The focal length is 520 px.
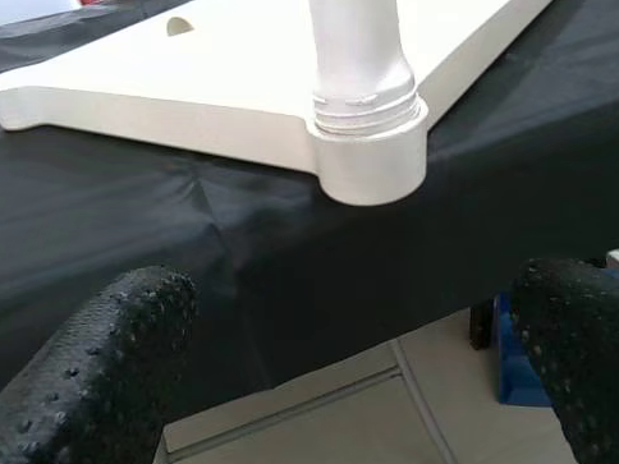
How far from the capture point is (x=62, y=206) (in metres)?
0.265

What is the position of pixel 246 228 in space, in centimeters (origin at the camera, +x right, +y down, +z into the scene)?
(-2.7, -0.2, 22.8)

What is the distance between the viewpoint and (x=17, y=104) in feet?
1.187

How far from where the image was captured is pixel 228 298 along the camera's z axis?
222mm

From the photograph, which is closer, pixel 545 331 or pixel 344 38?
pixel 545 331

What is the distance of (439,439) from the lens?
2.754ft

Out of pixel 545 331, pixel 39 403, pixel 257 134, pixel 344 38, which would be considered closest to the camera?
pixel 39 403

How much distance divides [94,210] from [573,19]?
334 mm

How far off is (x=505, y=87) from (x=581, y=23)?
0.119 metres

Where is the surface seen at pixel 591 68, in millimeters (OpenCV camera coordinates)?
(155, -90, 284)

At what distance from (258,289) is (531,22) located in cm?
27.9

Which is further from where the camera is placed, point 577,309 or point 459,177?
point 459,177

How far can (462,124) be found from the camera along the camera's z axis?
249 mm

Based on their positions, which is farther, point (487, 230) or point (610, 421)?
point (487, 230)

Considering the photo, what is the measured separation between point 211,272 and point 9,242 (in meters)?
0.099

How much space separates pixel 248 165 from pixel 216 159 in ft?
0.073

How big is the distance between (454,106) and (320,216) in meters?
0.098

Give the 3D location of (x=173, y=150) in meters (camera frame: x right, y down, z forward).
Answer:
(-0.078, -0.047, 0.299)

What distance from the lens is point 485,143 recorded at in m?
0.234

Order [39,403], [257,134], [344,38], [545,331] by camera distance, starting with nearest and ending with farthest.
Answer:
[39,403] → [545,331] → [344,38] → [257,134]

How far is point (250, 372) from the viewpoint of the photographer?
0.233m

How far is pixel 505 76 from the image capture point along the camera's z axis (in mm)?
290

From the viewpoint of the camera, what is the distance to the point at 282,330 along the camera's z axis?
0.229m
